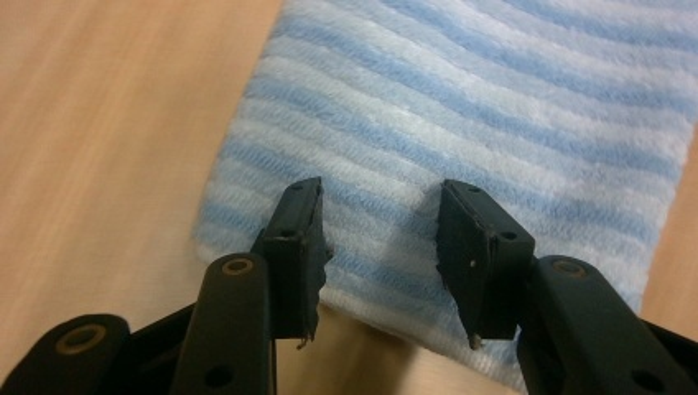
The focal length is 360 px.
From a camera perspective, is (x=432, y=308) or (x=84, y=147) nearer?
(x=432, y=308)

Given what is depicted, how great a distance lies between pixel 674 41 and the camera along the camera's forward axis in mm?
126

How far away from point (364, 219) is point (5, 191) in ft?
0.400

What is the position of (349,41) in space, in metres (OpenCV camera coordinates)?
(0.000, -0.049, 0.113)

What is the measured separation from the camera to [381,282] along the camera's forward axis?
96 millimetres

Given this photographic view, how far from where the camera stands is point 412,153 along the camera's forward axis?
0.104 m

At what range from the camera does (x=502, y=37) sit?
0.111 meters

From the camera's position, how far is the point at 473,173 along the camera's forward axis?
0.341ft

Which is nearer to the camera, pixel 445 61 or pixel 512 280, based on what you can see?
pixel 512 280

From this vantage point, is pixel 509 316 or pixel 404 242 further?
pixel 404 242

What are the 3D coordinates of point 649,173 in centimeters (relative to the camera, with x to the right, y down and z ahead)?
(10.1, -0.8, 11.9)

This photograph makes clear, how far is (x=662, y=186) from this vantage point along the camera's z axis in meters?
0.119

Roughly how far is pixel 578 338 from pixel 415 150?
2.50 inches

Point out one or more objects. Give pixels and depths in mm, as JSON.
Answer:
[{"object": "striped towel", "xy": [460, 140], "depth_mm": 106}]

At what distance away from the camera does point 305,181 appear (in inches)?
3.85

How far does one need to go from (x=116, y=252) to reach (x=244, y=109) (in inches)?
2.52

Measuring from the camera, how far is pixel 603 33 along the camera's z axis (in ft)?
0.405

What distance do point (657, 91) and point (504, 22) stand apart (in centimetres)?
6.4
